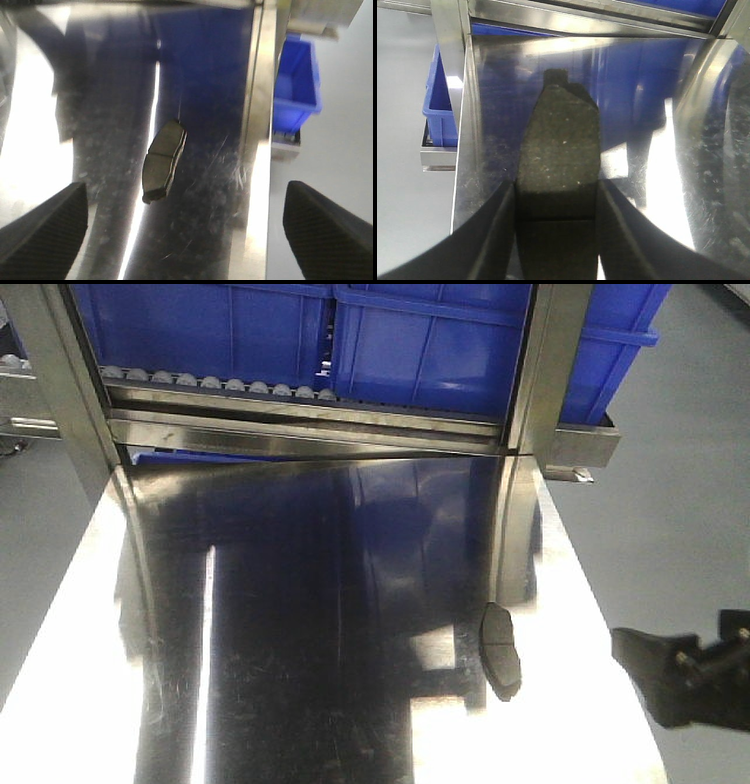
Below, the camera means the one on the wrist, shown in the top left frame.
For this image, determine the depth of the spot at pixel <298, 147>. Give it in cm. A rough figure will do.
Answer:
103cm
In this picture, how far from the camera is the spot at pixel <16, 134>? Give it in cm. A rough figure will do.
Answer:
40cm
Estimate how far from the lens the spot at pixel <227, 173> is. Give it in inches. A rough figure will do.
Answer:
13in
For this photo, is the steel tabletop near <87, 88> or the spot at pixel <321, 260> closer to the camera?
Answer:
the spot at pixel <321, 260>
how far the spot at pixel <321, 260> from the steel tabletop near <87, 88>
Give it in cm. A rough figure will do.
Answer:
42cm
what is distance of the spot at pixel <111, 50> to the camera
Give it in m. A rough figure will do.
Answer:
0.50m
